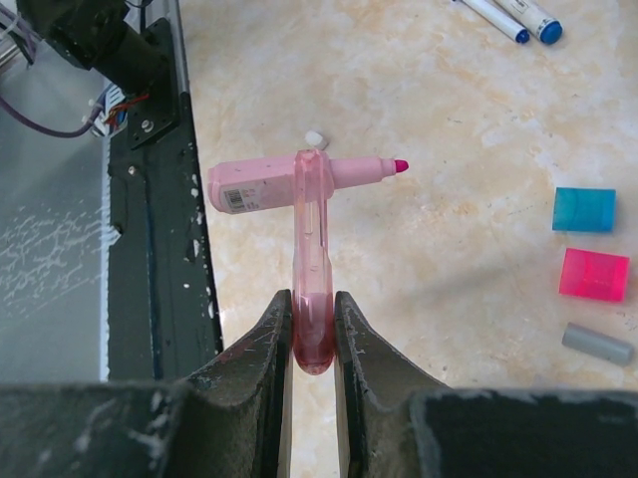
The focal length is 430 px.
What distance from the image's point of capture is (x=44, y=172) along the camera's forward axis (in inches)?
22.37

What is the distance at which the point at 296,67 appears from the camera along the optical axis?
420 mm

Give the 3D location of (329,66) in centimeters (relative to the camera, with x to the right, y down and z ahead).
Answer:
(1.0, -16.0, 39.8)

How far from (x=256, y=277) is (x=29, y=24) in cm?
32.1

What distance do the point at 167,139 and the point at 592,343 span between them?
0.43 m

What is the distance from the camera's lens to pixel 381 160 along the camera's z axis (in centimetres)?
17.3

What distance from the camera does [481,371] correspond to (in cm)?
24.6

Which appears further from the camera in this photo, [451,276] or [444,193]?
[444,193]

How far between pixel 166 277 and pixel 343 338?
327 millimetres

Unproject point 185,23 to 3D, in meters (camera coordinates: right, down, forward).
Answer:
(-0.169, -0.274, 0.550)

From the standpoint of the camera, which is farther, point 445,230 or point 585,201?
point 445,230

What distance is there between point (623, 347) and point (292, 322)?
186 millimetres

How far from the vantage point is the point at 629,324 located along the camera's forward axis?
221 mm

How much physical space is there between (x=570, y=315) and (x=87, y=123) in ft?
1.86

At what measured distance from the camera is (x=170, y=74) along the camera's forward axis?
502 mm

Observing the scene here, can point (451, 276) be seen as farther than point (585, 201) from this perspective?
Yes

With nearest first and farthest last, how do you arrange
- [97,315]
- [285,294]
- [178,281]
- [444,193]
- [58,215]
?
[285,294]
[444,193]
[178,281]
[97,315]
[58,215]

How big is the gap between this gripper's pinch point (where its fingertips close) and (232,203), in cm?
5.3

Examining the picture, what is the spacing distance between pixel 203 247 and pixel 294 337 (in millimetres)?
280

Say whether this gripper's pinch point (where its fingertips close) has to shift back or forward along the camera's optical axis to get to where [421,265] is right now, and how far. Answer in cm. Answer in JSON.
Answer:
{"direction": "forward", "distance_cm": 13.8}

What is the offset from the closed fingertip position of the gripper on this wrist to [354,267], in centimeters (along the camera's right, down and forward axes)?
(2.6, -0.1, 16.2)

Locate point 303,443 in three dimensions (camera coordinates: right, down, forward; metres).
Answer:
(-0.010, 0.134, 0.281)

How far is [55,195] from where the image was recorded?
1.748 ft

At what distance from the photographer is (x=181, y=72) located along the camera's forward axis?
508mm

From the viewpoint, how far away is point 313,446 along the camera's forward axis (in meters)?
0.28

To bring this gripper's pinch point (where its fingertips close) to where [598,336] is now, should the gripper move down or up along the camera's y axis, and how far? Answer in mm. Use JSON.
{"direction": "down", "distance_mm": 29}

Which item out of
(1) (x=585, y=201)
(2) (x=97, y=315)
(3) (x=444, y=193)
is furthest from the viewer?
(2) (x=97, y=315)
